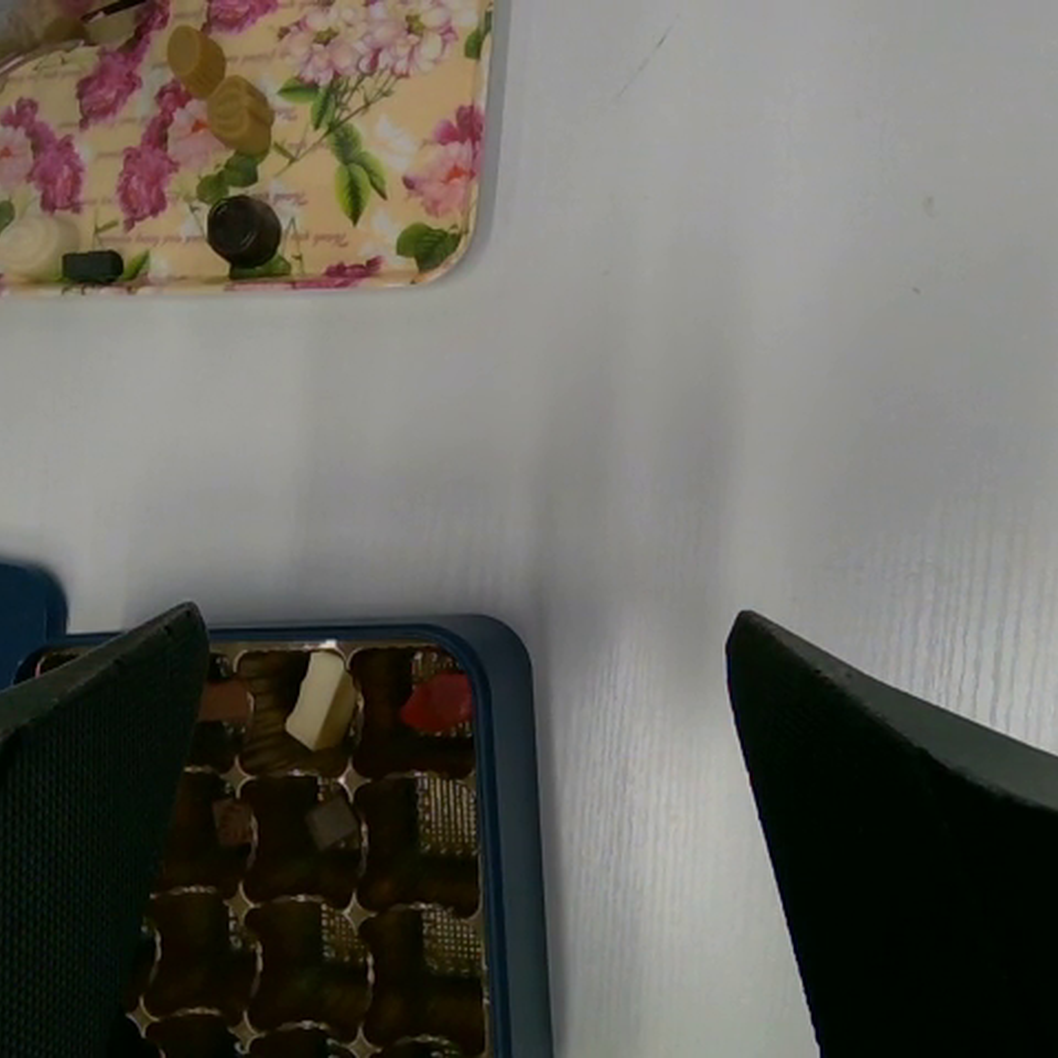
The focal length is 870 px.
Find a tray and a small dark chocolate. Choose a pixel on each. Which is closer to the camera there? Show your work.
Tray: pixel (91, 137), depth ≈ 37.8 cm
Small dark chocolate: pixel (243, 225), depth ≈ 33.7 cm
Depths: 33.7 < 37.8
Answer: small dark chocolate
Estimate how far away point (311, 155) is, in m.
0.345
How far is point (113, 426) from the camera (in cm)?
37.4
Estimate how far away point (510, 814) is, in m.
0.276
